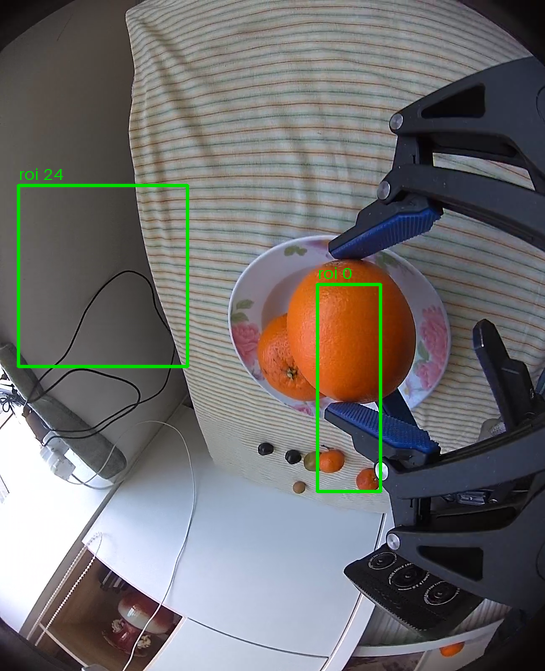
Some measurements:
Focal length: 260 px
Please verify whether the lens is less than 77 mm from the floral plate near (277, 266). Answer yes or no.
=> No.
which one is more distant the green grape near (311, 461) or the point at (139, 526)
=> The point at (139, 526).
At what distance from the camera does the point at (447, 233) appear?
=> I'd say 129 mm.
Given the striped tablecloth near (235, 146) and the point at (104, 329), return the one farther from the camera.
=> the point at (104, 329)
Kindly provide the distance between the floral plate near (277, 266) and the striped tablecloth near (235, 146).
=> Approximately 97 mm.
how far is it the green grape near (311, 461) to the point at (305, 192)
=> I'd say 342 mm.
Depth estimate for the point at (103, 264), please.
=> About 368 mm.
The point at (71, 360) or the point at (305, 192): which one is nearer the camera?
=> The point at (305, 192) is closest.
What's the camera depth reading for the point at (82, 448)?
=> Looks like 379 mm.
